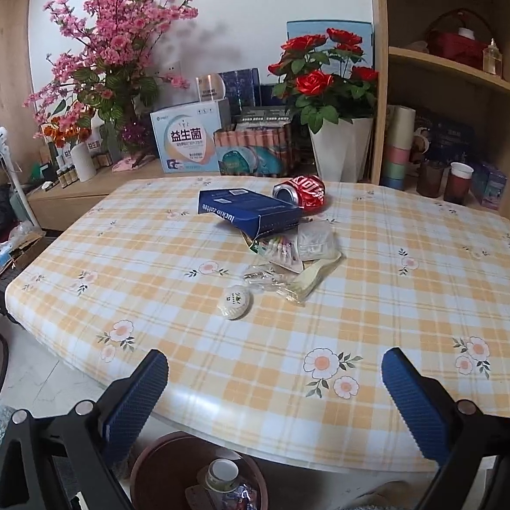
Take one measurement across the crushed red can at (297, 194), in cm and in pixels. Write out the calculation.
Actual span ≈ 10.4 cm
Edges: (272, 194), (325, 194)
Apparent span = 325 − 272 = 53 px
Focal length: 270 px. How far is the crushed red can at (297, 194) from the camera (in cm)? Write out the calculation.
Depth = focal length × actual span / apparent span = 270 × 10.4 / 53 = 53.0 cm
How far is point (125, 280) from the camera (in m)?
0.398
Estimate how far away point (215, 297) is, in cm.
36.2
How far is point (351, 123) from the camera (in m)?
0.524
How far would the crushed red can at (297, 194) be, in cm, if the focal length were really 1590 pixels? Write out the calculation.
Depth = focal length × actual span / apparent span = 1590 × 10.4 / 53 = 312.0 cm
